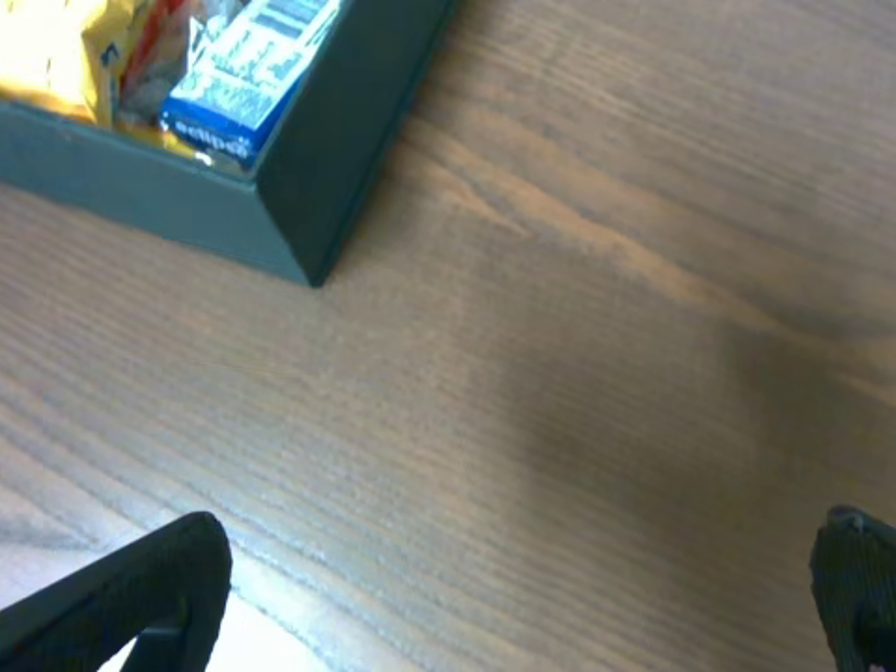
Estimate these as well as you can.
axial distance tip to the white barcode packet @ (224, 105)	13 cm
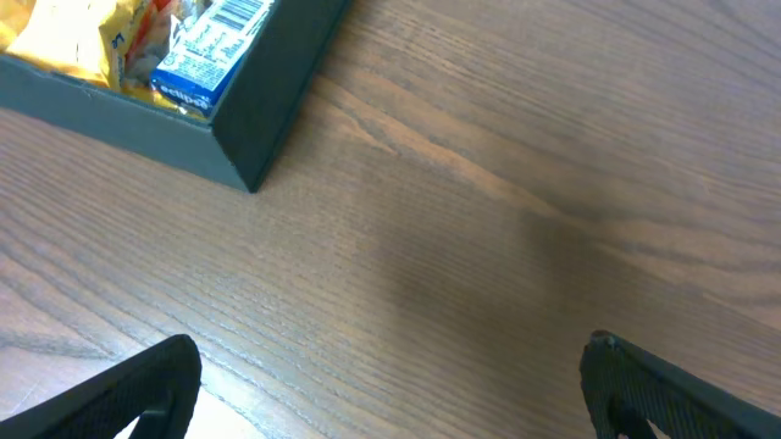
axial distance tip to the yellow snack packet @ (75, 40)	13 cm
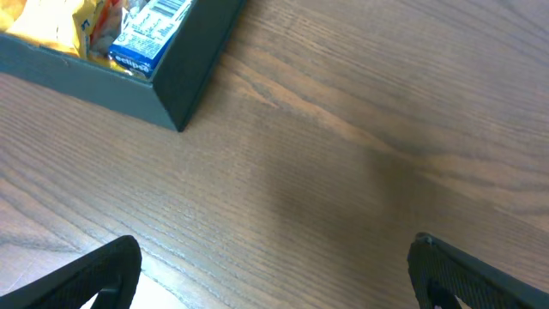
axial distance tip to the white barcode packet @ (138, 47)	13 cm
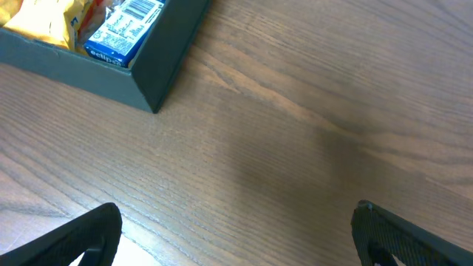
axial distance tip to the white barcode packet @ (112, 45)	13 cm
